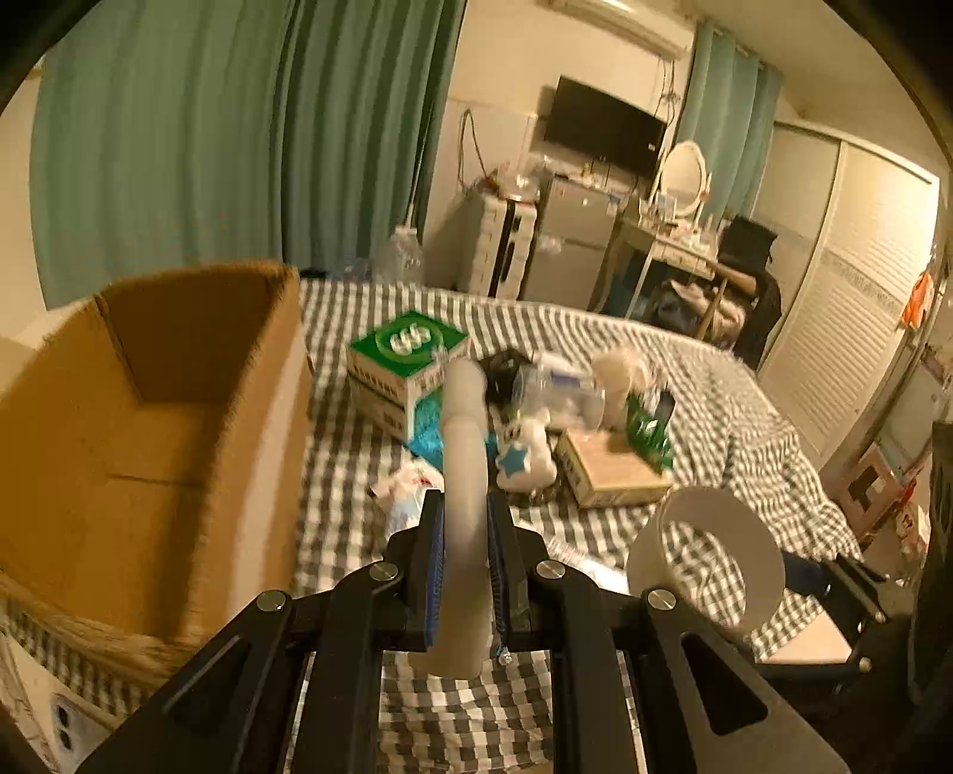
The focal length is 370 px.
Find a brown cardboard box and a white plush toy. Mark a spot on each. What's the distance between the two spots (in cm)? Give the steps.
Brown cardboard box: at (153, 428), depth ≈ 27.3 cm
White plush toy: at (528, 468), depth ≈ 28.4 cm
Gap in the image plane ≈ 36.4 cm
Depth gap = 28.4 − 27.3 = 1.1 cm
Total distance = √(gap in the image plane² + depth gap²) = √(36.4² + 1.1²) = 36.4 cm
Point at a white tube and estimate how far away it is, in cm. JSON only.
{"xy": [458, 654], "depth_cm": 9.3}
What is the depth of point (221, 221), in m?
1.250
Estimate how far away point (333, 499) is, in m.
0.279
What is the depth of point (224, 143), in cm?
102.3
